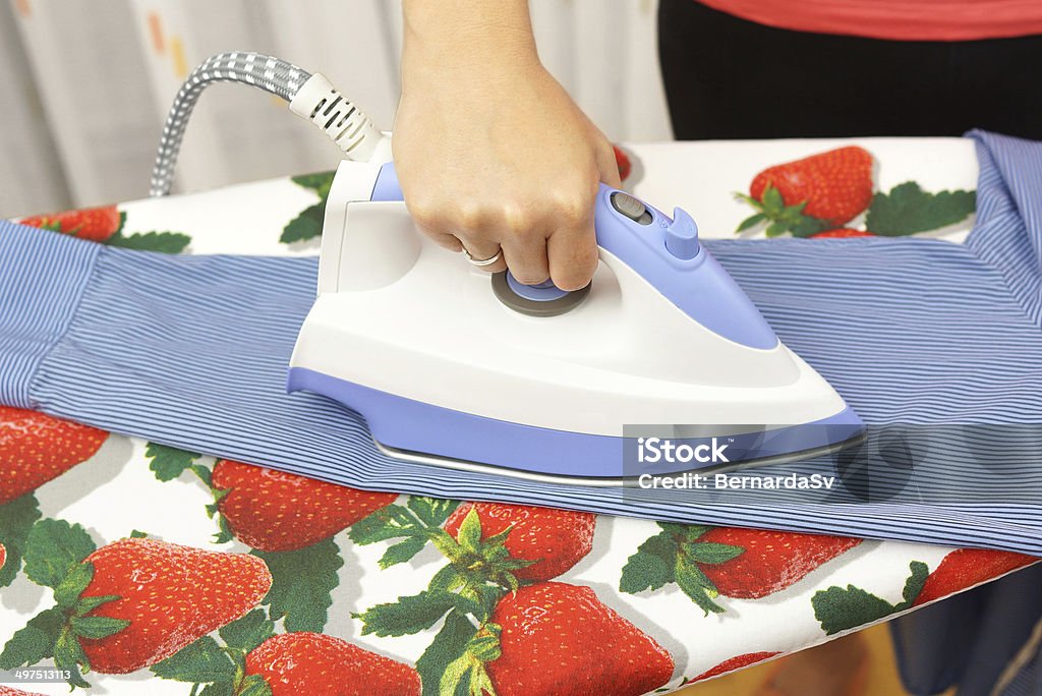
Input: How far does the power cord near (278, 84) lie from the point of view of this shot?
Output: The range from the camera to the power cord near (278, 84) is 664 mm.
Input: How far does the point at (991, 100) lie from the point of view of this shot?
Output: The range from the camera to the point at (991, 100) is 809 mm.
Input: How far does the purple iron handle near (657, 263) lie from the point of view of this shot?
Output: The range from the camera to the purple iron handle near (657, 263) is 626 mm.
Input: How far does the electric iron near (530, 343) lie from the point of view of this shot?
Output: The range from the camera to the electric iron near (530, 343) is 662 mm.
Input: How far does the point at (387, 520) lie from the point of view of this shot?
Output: The range from the camera to the point at (387, 520) is 656 mm.
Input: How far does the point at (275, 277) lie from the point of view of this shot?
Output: The range from the camera to the point at (275, 277) is 779 mm.
